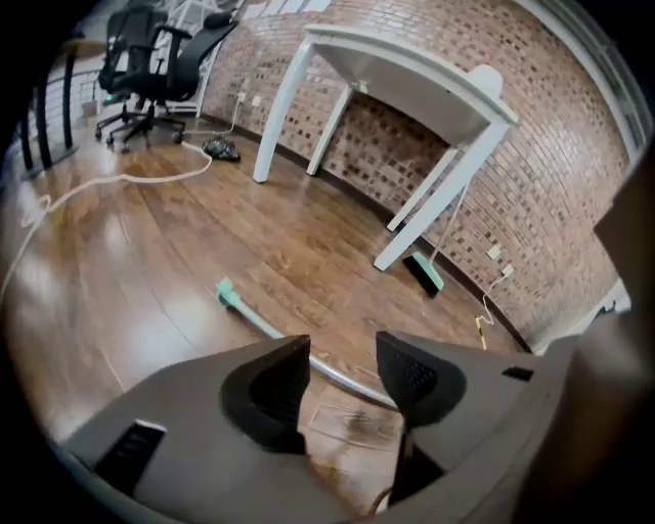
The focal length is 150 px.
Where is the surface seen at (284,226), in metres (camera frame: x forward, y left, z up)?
(0.527, 0.175, 0.114)

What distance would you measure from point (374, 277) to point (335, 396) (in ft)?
1.340

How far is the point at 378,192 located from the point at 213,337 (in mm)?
1122

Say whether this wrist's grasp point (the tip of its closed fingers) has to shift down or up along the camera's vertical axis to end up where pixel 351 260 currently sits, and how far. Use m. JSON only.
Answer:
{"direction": "up", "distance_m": 0.047}

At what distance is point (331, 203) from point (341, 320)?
68.1 centimetres

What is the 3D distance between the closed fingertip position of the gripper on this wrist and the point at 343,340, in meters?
0.271

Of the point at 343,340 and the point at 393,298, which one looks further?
the point at 393,298

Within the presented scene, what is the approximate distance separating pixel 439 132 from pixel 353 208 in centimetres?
68.5

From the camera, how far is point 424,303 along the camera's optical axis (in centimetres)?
61.0

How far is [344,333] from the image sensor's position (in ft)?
1.167

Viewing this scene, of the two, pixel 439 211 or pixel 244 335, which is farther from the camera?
pixel 439 211

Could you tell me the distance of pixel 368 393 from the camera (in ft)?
0.860

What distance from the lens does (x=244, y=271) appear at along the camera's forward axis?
13.48 inches

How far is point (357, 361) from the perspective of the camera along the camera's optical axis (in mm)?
317

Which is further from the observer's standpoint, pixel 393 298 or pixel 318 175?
pixel 318 175

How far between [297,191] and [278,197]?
0.147 metres

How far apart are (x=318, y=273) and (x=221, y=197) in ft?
1.521

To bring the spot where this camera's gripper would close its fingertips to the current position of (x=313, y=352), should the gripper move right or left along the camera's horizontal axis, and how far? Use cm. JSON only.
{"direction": "left", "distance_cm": 4.9}

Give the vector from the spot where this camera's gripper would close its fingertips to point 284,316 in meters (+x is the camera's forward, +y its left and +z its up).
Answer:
(0.207, 0.116, -0.074)

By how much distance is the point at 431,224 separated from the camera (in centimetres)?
95.9

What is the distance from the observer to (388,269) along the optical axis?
65.5 centimetres

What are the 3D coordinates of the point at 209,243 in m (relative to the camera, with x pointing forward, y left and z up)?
(0.341, 0.327, 0.041)

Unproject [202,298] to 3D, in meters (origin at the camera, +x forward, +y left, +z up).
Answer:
(0.253, 0.267, -0.081)

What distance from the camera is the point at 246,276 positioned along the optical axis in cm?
33.6

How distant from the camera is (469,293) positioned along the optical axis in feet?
3.396

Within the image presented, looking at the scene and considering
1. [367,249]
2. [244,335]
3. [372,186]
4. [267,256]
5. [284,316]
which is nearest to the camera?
[244,335]

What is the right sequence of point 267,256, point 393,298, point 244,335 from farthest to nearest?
point 393,298, point 267,256, point 244,335
